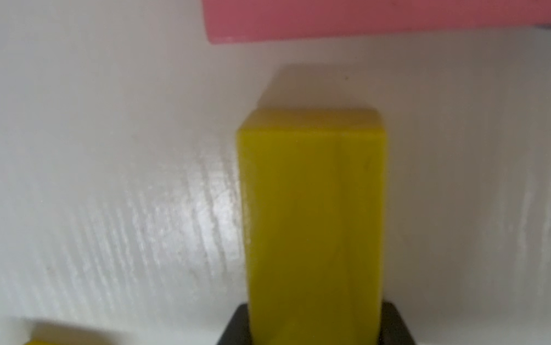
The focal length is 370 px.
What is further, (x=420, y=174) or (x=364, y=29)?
(x=420, y=174)

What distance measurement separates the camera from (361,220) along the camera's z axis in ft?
0.237

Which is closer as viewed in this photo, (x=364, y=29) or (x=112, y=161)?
(x=364, y=29)

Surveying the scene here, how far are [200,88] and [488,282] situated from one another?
84 mm

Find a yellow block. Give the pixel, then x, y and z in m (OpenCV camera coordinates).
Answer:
[313,207], at (0.008, 0.006, 0.073)

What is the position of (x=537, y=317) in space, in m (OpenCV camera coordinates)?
(0.067, 0.034, 0.094)

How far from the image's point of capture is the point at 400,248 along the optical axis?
0.093 meters

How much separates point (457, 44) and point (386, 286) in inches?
2.31

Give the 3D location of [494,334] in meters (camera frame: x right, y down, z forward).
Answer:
(0.058, 0.039, 0.098)

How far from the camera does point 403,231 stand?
9.1 cm

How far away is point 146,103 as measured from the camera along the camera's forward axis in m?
0.086

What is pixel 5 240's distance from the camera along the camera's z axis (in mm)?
108

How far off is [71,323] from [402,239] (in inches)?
3.76

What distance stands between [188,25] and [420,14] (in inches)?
1.86

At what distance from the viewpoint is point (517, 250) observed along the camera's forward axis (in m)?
0.089

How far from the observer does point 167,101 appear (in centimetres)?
8.6

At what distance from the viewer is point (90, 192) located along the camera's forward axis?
3.88 inches

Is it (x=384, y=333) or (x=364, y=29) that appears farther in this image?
(x=384, y=333)
